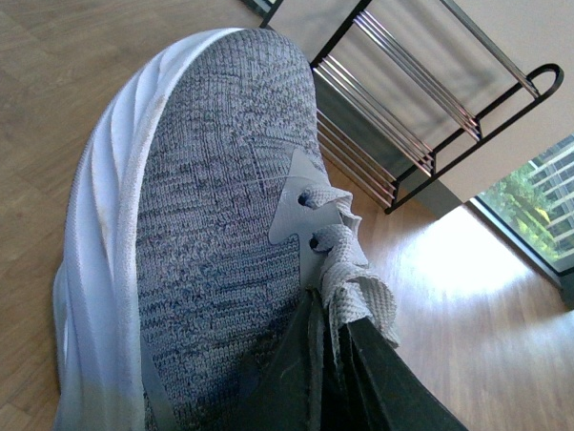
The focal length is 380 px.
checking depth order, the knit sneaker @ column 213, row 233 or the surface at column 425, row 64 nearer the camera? The knit sneaker @ column 213, row 233 is nearer the lens.
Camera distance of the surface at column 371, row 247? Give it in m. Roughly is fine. Approximately 1.09 m.
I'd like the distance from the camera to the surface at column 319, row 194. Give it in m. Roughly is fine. That's 0.12 m.
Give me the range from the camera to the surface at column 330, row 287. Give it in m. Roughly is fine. Roughly 0.09 m.
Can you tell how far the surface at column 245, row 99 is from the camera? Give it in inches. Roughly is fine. The surface at column 245, row 99 sits about 6 in away.
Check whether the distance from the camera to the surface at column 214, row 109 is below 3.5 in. nope
